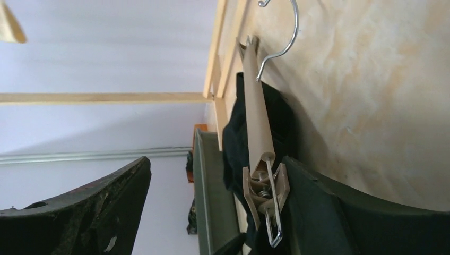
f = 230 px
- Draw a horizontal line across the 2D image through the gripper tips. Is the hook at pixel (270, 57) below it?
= No.
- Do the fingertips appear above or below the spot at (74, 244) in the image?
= Above.
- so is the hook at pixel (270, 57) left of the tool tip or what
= No.
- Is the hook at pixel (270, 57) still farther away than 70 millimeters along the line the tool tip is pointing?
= Yes.
